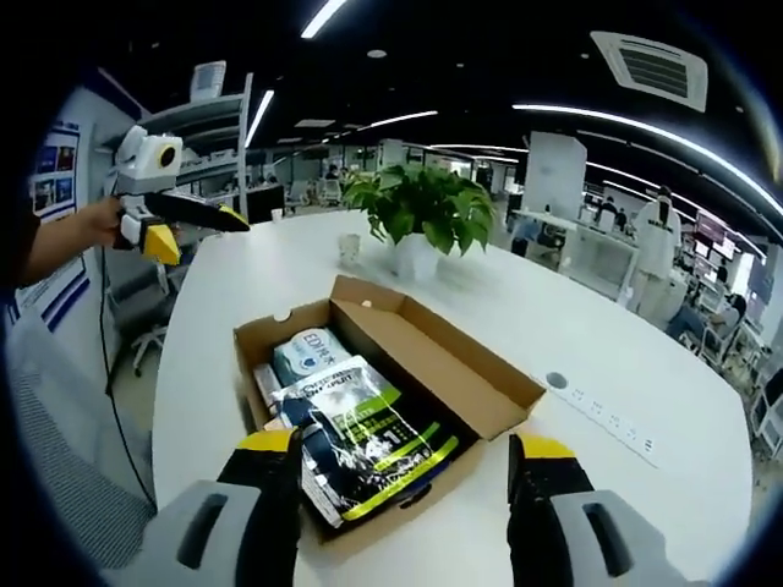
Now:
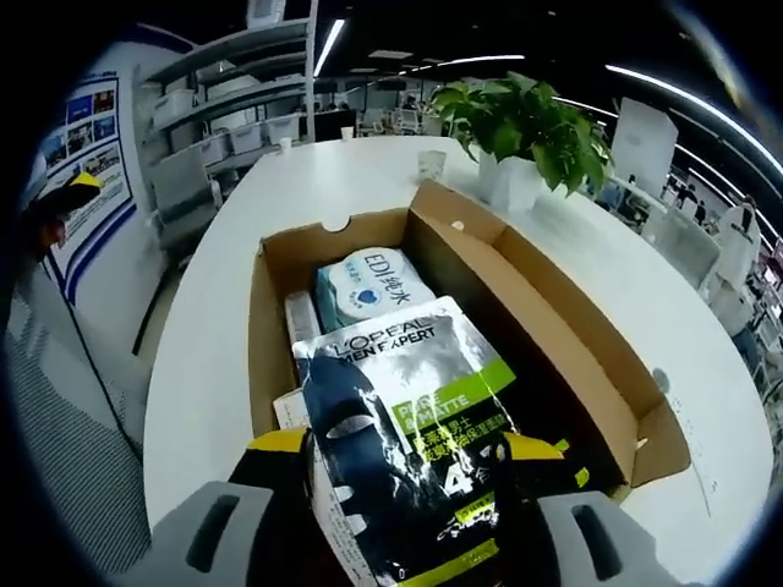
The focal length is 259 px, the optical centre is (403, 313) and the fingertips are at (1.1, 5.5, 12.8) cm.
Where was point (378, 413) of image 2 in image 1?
[324, 422]
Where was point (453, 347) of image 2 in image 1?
[362, 384]
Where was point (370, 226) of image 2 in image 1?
[305, 315]
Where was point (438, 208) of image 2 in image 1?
[350, 294]
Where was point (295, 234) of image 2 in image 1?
[256, 325]
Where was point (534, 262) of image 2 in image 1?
[426, 320]
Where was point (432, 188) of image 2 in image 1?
[344, 280]
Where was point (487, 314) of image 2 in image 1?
[384, 363]
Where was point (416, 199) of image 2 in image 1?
[334, 290]
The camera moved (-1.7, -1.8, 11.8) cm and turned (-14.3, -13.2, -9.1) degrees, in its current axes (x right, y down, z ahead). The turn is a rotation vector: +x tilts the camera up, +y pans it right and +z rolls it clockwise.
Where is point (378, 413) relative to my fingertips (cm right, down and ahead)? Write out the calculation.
In image 1: (324, 422)
Lens distortion: too large to triangulate
Estimated depth ≈ 12.6 cm
Right of the camera ≈ -1.3 cm
Down from the camera ≈ 5.1 cm
Offset = (right, down, depth) - fingertips = (-1.3, 5.1, 12.6) - (1.1, 5.5, 12.8) = (-2.4, -0.4, -0.2) cm
Would the fingertips close on that exact spot? maybe
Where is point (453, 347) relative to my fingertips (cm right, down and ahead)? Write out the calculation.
In image 1: (362, 384)
Lens distortion: small
Without the rotation = (362, 384) rotated by (14.3, 13.2, 9.1) degrees = (417, 315)
Parallax in x = 417 - 453 = -36 px
Pixels from centre = 417 - 403 = 14 px
Depth = (focal length × move right - pixels from centre × move ahead) / parallax = (259 × (-1.7) - 14 × 11.8) / (-36) = (-440.3 - 165.2) / (-36) = -605.5 / (-36) = 16.8 cm
Right of the camera = (x - centre x) × depth / focal length = (453 - 403) × 16.8 / 259 = 3.2 cm
Down from the camera = (y - centre y) × depth / focal length = (347 - 313) × 16.8 / 259 = 2.2 cm
Offset = (right, down, depth) - fingertips = (3.2, 2.2, 16.8) - (1.1, 5.5, 12.8) = (2.1, -3.3, 4.0) cm
Would the fingertips close on that exact spot? no
